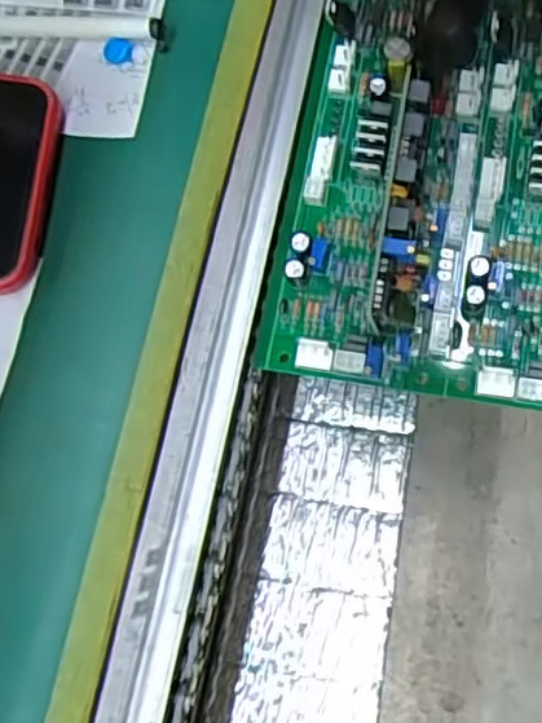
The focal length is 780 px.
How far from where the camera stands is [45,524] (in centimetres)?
26.2

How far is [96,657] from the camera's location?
0.805 feet

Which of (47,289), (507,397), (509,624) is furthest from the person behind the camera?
(509,624)

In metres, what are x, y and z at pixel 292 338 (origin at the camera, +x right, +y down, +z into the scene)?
(0.008, -0.009, 0.267)

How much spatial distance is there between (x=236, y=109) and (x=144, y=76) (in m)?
0.043

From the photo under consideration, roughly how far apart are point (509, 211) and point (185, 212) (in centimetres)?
11.1

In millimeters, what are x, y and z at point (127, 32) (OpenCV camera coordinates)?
(-53, -121, 283)

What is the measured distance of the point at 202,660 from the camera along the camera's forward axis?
26.4cm

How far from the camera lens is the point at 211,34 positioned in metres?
0.279

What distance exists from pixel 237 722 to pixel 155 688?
0.106 metres

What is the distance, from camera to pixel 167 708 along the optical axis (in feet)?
0.846

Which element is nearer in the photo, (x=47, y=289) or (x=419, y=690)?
(x=47, y=289)

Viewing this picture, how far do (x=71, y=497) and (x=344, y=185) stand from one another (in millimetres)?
134

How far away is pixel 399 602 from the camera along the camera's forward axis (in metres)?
0.347

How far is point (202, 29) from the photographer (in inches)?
11.03

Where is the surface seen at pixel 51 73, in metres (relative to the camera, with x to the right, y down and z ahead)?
(-0.081, -0.108, 0.291)

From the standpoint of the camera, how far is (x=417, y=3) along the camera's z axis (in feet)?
0.904

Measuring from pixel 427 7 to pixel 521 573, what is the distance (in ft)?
0.780

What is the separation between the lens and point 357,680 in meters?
0.339

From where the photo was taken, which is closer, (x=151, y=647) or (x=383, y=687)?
(x=151, y=647)

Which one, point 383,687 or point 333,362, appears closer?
point 333,362

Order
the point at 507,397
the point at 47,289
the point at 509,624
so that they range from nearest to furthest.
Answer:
the point at 507,397
the point at 47,289
the point at 509,624

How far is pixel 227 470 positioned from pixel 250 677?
0.404ft
